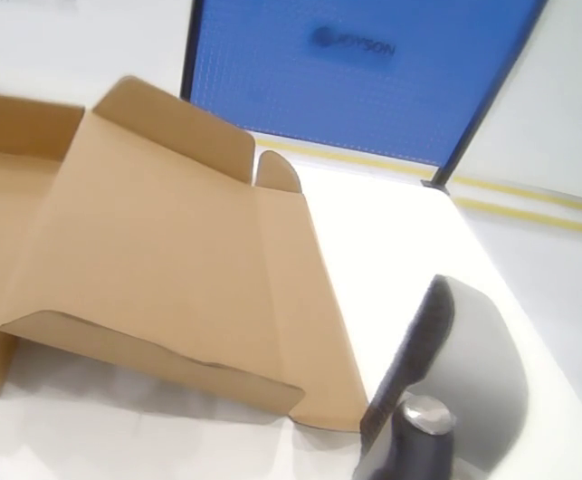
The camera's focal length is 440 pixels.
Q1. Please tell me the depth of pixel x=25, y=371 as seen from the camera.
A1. 26.4 cm

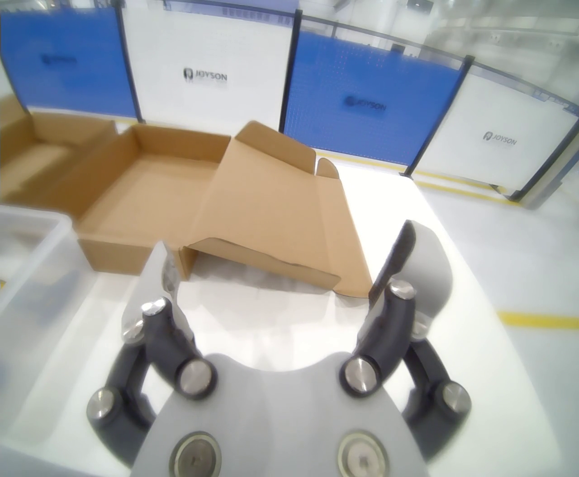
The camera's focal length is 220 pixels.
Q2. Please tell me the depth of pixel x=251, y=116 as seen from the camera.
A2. 218.1 cm

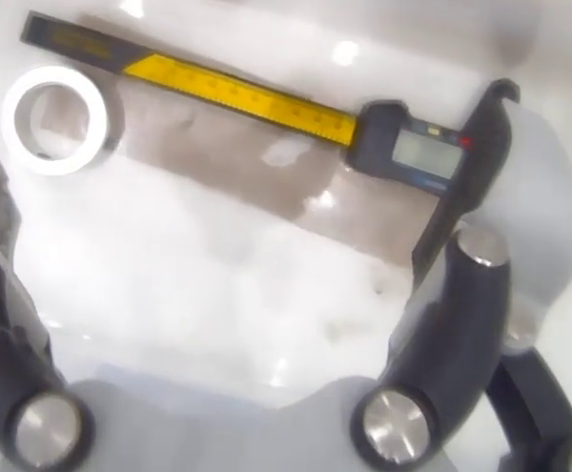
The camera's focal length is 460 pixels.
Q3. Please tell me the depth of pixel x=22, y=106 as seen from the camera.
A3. 18.9 cm

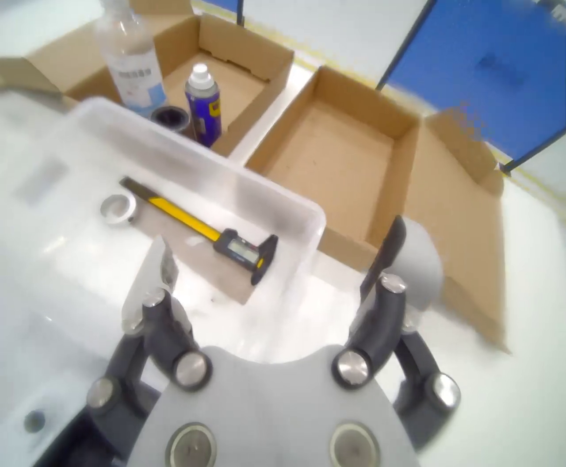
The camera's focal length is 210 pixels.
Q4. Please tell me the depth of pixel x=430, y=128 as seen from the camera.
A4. 39.1 cm

